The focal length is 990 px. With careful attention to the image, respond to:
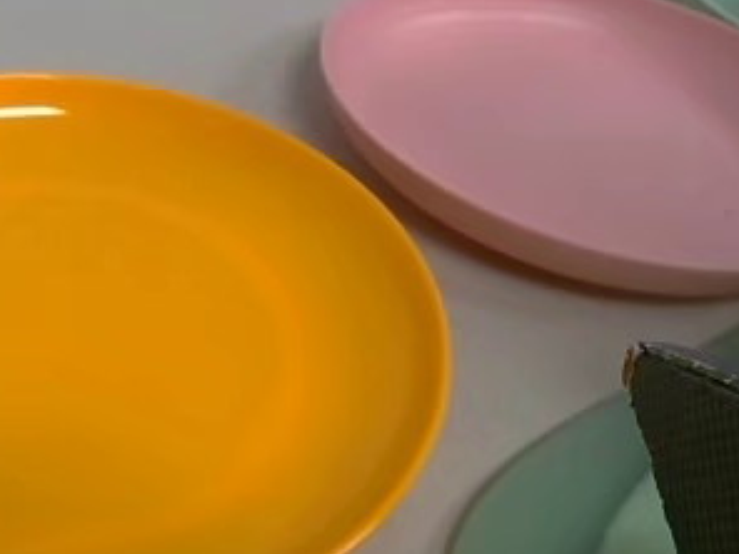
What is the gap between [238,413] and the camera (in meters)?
0.226

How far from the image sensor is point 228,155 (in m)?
0.292

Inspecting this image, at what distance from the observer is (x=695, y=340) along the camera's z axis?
285 mm

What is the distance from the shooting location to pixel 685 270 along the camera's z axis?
283 mm

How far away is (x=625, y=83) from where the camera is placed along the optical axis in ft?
1.309

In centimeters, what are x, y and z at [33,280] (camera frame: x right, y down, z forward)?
(-8.6, 0.1, 24.4)

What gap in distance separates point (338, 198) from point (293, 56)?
4.22 inches

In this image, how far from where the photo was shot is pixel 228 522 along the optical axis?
200 millimetres

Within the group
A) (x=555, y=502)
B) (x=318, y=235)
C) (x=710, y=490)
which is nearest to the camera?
(x=710, y=490)

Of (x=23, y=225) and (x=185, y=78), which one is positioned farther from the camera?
(x=185, y=78)

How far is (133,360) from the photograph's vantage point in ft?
0.760

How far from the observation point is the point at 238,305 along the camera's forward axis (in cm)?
25.3

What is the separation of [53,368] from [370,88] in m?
0.171

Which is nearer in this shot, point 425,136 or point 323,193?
point 323,193

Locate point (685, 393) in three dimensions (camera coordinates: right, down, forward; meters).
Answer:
(0.029, 0.011, 0.097)

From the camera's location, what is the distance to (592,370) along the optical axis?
0.265 metres

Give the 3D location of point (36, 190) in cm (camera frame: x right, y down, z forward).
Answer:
(-9.5, -2.5, 27.2)

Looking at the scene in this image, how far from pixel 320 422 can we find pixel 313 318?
0.034 meters

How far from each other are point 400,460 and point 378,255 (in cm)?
7.0

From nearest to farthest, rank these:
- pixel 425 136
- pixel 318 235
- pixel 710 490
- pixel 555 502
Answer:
pixel 710 490 < pixel 555 502 < pixel 318 235 < pixel 425 136

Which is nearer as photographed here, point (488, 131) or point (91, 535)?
point (91, 535)

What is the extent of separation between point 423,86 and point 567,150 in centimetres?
5.5

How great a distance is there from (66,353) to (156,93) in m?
0.106
